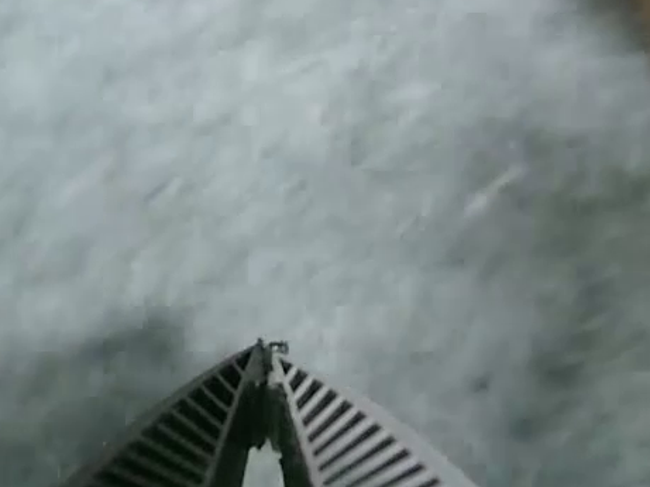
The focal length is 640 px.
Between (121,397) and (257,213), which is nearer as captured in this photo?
(121,397)

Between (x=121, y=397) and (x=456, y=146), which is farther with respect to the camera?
(x=456, y=146)

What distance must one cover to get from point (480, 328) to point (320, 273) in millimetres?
46

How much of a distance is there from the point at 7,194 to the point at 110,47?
0.186 feet

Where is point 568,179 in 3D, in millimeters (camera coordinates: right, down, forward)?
(72, -19, 193)

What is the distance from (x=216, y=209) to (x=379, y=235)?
0.047 meters

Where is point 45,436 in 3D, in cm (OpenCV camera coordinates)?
(-6.9, 4.8, 15.5)

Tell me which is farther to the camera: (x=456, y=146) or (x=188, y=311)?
(x=456, y=146)

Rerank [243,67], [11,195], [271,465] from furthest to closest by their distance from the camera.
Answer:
[243,67] → [11,195] → [271,465]

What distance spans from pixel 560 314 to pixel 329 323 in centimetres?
6.3

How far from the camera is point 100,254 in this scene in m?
0.173

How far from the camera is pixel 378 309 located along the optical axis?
173mm

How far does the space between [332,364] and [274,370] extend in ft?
0.160

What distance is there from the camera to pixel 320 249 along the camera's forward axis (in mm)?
178

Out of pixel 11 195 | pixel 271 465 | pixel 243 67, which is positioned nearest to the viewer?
pixel 271 465

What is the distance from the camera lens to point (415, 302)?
0.174m

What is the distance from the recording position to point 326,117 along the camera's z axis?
0.195 m

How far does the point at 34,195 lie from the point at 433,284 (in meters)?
0.115

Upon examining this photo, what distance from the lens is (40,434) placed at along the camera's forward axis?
15.5cm

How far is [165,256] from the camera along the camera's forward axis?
174 mm

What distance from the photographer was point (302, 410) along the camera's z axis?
0.107 metres

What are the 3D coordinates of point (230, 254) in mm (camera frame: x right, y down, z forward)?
(-26, 3, 176)

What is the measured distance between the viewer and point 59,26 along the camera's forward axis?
20.2 centimetres
